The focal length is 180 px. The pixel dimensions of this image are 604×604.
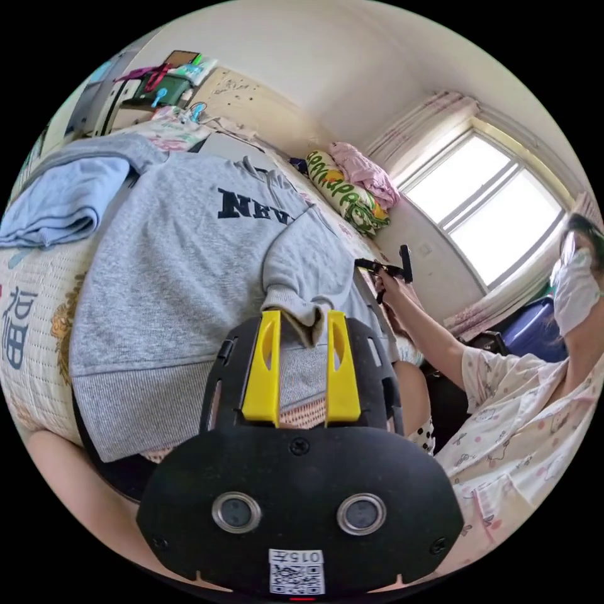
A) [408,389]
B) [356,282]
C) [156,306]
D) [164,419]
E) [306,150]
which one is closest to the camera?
[164,419]

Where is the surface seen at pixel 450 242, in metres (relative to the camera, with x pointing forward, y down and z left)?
(1.182, -0.578, -1.284)

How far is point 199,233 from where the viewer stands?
234 mm

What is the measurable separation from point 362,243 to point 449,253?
0.856 meters

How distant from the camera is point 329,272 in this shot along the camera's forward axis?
42.9cm

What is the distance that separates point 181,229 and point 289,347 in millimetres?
239

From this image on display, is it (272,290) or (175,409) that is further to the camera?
(272,290)

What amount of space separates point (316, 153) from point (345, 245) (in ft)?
5.150

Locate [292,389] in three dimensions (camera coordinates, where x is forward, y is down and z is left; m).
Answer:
(0.207, 0.101, 0.016)

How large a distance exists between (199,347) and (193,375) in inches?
1.19

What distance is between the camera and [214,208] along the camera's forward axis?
0.287 m

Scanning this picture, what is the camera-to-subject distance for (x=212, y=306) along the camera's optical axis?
0.629ft

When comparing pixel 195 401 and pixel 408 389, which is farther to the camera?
pixel 408 389

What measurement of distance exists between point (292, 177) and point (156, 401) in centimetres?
135.7

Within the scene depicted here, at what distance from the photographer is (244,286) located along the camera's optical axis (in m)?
0.240

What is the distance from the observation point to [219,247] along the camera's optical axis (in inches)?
9.78

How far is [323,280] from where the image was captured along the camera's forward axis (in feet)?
1.267

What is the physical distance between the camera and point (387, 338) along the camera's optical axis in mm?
495

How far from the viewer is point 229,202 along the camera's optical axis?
1.081ft

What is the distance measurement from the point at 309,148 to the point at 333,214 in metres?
1.380

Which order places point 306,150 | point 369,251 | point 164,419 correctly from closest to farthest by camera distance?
1. point 164,419
2. point 369,251
3. point 306,150

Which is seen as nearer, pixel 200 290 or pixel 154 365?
pixel 154 365

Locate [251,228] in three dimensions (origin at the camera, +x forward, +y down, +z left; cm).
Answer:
(32.4, -15.8, 10.6)
